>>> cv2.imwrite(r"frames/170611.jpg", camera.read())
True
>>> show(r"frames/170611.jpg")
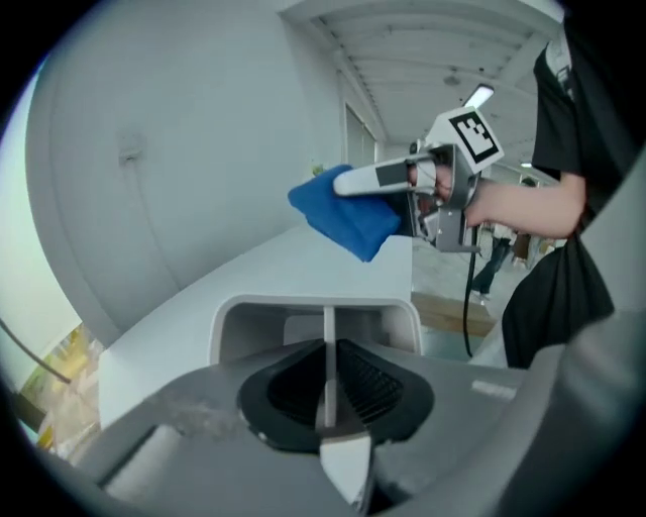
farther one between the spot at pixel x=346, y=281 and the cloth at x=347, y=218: the spot at pixel x=346, y=281
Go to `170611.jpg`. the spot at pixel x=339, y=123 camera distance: 134.6 cm
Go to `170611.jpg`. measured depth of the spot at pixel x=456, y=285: 143.0 cm
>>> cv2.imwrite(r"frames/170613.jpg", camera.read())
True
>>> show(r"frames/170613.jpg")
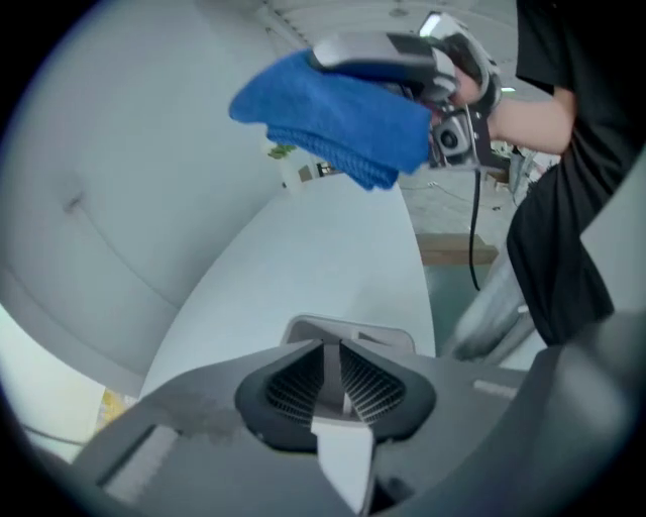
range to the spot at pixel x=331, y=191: 60.4 cm
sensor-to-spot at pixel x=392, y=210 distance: 40.6 cm
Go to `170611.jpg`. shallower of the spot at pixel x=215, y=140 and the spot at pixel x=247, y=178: the spot at pixel x=215, y=140
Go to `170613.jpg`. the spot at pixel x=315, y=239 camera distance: 39.3 cm
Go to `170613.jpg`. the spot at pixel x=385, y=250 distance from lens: 30.6 cm
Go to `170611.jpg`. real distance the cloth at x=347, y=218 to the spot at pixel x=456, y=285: 193.7 cm
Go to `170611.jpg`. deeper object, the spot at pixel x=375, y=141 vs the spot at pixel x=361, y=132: the spot at pixel x=375, y=141
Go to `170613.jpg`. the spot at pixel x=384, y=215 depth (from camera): 39.6 cm
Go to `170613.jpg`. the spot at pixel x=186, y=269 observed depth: 46.0 cm
